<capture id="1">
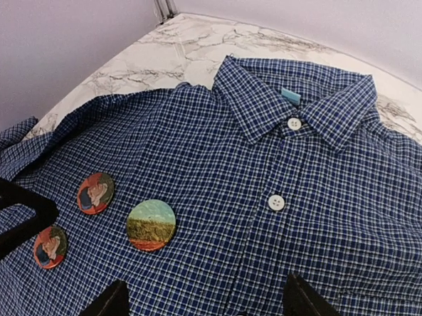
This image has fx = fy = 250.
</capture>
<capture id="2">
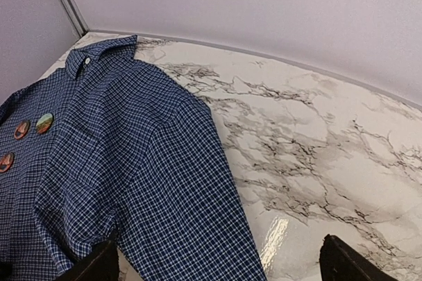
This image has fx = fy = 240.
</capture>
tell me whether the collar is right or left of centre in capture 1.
right
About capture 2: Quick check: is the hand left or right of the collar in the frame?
right
